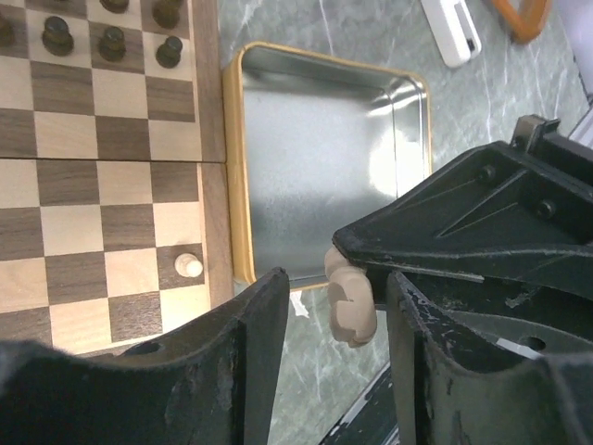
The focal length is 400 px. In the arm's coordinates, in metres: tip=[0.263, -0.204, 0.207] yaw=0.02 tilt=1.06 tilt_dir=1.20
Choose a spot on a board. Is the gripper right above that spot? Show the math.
Board: at (93, 150)
Going straight down, the gripper lands at: (336, 272)
Error right in the picture ≈ -0.076 m
Error up in the picture ≈ 0.067 m
Picture right, in the arm's axes = (cos(yaw), sin(yaw)) = (cos(0.02), sin(0.02)) = (1.000, 0.020)
Picture up, in the arm's axes = (-sin(yaw), cos(yaw)) = (-0.020, 1.000)
Move = error right * picture right + error up * picture up = -0.076 * (1.000, 0.020) + 0.067 * (-0.020, 1.000) = (-0.077, 0.065) m
Target = tip + move = (0.263, -0.204) + (-0.077, 0.065) = (0.186, -0.139) m
Distance to move = sqrt((-0.077)^2 + 0.065^2) = 0.101 m
Lined up (within 0.02 m)? 0.101 >= 0.02, so no
